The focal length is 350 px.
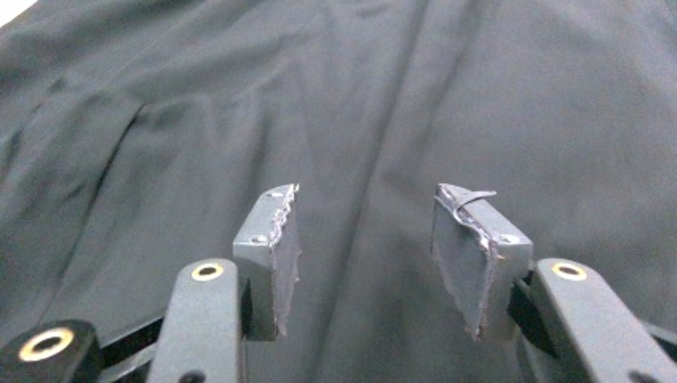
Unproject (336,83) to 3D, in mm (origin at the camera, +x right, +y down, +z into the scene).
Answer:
(-1, -70, 225)

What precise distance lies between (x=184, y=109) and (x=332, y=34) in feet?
0.378

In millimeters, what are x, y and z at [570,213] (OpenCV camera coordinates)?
(112, 11, 165)

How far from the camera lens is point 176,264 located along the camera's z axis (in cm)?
18.8

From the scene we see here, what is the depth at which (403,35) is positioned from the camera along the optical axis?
0.230 m

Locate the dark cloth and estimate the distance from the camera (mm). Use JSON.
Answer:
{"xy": [360, 96], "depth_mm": 214}

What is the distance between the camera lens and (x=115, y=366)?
0.201ft

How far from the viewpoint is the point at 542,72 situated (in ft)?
0.654

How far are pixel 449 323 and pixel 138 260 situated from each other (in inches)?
6.66

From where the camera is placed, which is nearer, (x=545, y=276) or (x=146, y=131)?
(x=545, y=276)

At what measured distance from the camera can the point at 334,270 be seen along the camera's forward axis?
0.566ft

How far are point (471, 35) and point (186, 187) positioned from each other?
0.204 metres

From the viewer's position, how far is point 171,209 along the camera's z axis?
0.206m

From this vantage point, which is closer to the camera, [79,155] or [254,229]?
[254,229]

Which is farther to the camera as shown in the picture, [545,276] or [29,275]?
[29,275]

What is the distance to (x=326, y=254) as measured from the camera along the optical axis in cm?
17.5

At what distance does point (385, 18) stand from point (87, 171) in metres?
0.223

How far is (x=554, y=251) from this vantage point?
0.160 meters
